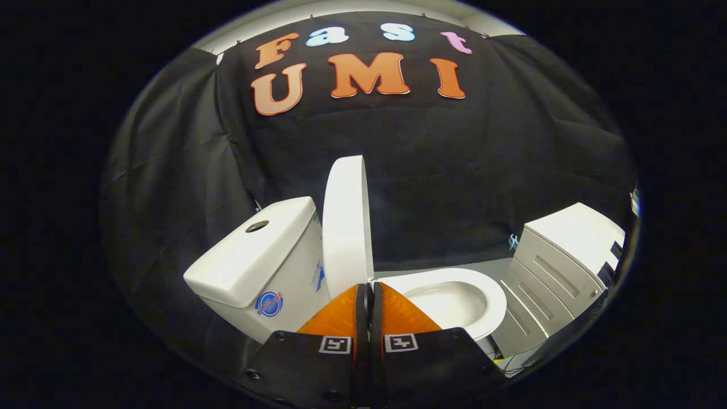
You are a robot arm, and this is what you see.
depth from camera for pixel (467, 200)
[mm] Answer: 987
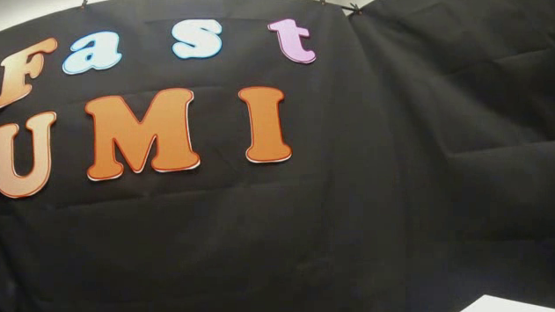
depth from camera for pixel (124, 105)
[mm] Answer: 925
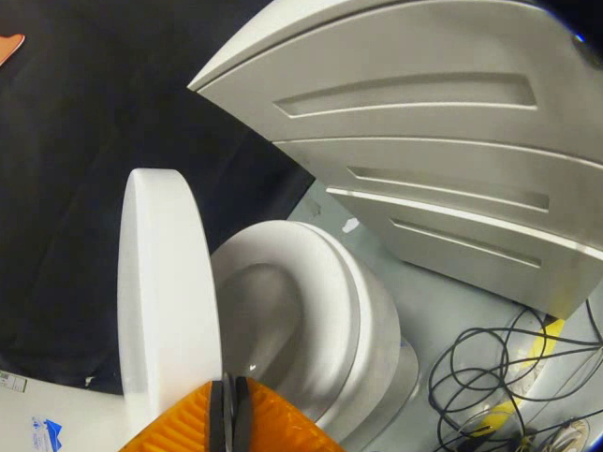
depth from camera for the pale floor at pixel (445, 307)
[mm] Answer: 535
